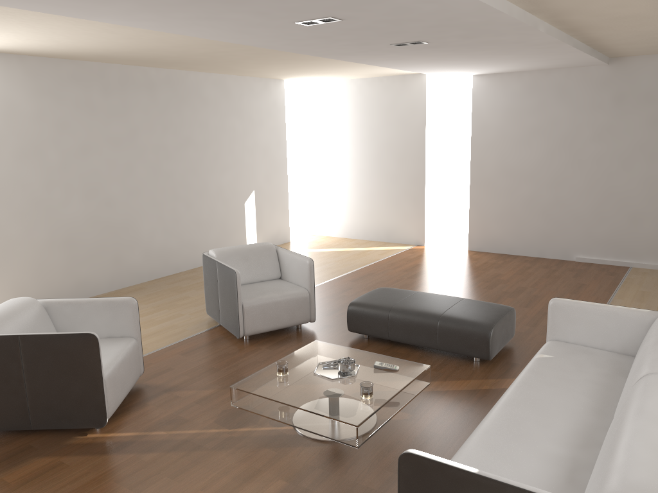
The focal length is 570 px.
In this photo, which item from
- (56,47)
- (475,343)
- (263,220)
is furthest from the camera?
(263,220)

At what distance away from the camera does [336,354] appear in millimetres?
3882

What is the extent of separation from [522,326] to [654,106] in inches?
142

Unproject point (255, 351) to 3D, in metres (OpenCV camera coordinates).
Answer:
(-0.61, 0.88, 4.76)

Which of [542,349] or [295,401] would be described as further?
[542,349]

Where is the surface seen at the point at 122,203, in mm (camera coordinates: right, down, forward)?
(-2432, -503, 6707)

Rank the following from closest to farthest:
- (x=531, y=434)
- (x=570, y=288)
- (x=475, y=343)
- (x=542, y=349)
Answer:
(x=531, y=434) < (x=542, y=349) < (x=475, y=343) < (x=570, y=288)

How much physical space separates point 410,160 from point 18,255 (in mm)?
5491

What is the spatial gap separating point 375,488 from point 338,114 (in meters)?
7.26

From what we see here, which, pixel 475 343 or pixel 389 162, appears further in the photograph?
pixel 389 162

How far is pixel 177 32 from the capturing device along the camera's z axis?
4.09m

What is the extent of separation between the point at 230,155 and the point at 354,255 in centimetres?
229

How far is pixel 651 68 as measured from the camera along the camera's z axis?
6.78m

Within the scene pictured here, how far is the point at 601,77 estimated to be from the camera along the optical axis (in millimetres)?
7086

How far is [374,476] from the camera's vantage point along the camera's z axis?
300cm

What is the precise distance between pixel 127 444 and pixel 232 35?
294 cm

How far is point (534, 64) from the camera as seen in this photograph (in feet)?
22.3

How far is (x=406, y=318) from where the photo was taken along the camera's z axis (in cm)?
463

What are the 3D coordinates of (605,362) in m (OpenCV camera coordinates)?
(1.68, 0.71, 3.47)

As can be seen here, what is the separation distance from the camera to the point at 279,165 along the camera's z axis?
905 cm

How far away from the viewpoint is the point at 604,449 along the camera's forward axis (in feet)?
7.30

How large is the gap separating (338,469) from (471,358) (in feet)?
5.97

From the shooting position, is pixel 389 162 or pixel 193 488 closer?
pixel 193 488
